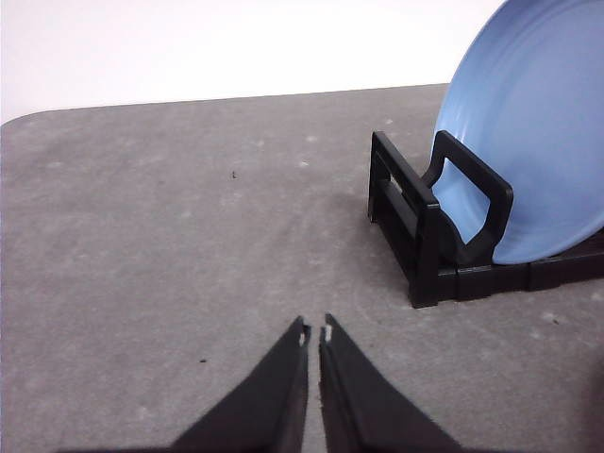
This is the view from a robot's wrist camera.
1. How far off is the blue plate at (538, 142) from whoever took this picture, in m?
~0.306 m.
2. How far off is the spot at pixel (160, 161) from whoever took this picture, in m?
~0.495 m.
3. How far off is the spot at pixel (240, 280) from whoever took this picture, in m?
~0.317 m.
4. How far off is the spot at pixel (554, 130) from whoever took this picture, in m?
~0.295 m.
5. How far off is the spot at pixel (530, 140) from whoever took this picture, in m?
~0.313 m.
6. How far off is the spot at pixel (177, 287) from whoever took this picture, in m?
~0.313 m.
